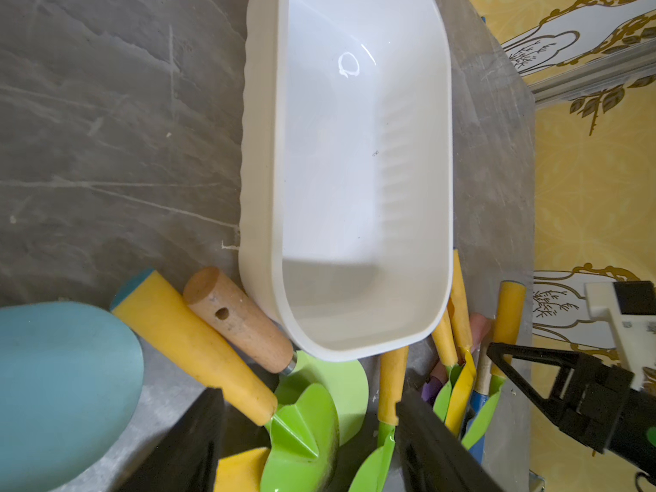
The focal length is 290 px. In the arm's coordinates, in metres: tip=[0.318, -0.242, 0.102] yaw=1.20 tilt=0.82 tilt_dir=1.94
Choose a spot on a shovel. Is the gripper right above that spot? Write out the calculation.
Shovel: pixel (148, 304)
Spot straight below the gripper: (221, 351)
Error right in the image ≈ -0.034 m
Error up in the image ≈ 0.027 m
Image right, in the arm's axes = (cos(yaw), sin(yaw)) = (cos(1.20), sin(1.20)) = (0.362, 0.932)
Image up, in the arm's axes = (-sin(yaw), cos(yaw)) = (-0.932, 0.362)
Move = error right × image right + error up × image up = -0.034 × (0.362, 0.932) + 0.027 × (-0.932, 0.362) = (-0.037, -0.022) m
Goal = tip + move = (0.318, -0.242) + (-0.037, -0.022) = (0.281, -0.264) m
Distance to move = √((-0.037)² + (-0.022)²) = 0.043 m
Lined up (within 0.02 m)? 0.043 ≥ 0.02, so no
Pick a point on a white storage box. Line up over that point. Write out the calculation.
White storage box: pixel (347, 198)
Spot straight below the gripper: (221, 351)
Error right in the image ≈ 0.118 m
Error up in the image ≈ 0.092 m
Image right, in the arm's axes = (cos(yaw), sin(yaw)) = (cos(1.20), sin(1.20)) = (0.362, 0.932)
Image up, in the arm's axes = (-sin(yaw), cos(yaw)) = (-0.932, 0.362)
Move = error right × image right + error up × image up = 0.118 × (0.362, 0.932) + 0.092 × (-0.932, 0.362) = (-0.043, 0.143) m
Goal = tip + move = (0.318, -0.242) + (-0.043, 0.143) = (0.275, -0.099) m
Distance to move = √((-0.043)² + 0.143²) = 0.149 m
Lined up already (within 0.02 m)? 0.149 ≥ 0.02, so no
